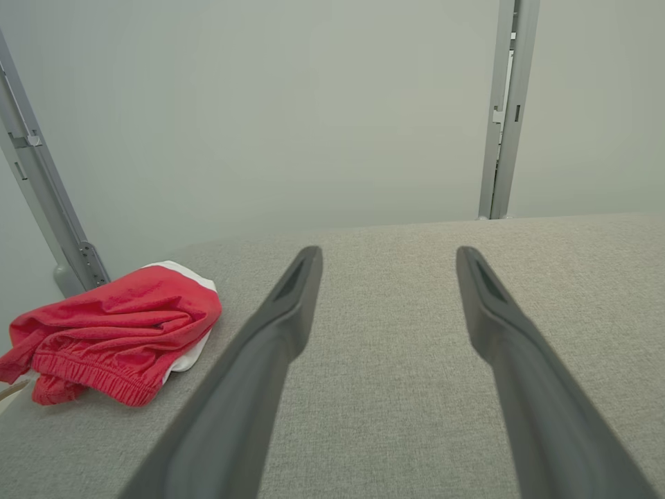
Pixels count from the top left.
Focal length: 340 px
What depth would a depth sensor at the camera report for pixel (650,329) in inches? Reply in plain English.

In camera coordinates, pixel (650,329) has a depth of 10.3 inches.

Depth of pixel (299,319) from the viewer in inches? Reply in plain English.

Pixel (299,319) appears at a camera distance of 3.3 inches.

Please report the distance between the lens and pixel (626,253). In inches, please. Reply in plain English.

Seen from the camera, pixel (626,253) lies at a depth of 14.3 inches.

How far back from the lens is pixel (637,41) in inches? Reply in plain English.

The z-distance from the camera to pixel (637,41) is 23.0 inches.

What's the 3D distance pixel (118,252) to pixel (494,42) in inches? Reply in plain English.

A string stretched from pixel (118,252) to pixel (494,42) would measure 39.2 inches.

